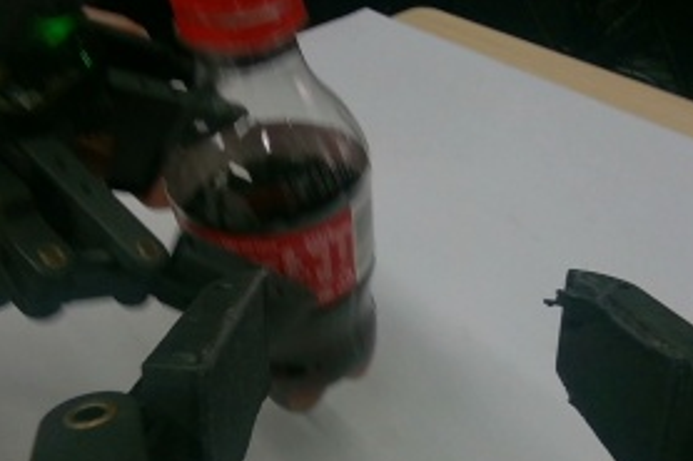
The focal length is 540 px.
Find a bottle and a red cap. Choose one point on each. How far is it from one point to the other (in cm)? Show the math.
Bottle: at (267, 183), depth ≈ 14.5 cm
Red cap: at (240, 13), depth ≈ 12.6 cm
Gap across the image ≈ 3.7 cm
Depth gap = 14.5 - 12.6 = 1.9 cm
Total distance = √(gap across the image² + depth gap²) = √(3.7² + 1.9²) = 4.2 cm
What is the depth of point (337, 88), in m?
0.496
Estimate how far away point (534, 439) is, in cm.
25.3
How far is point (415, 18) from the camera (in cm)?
64.2
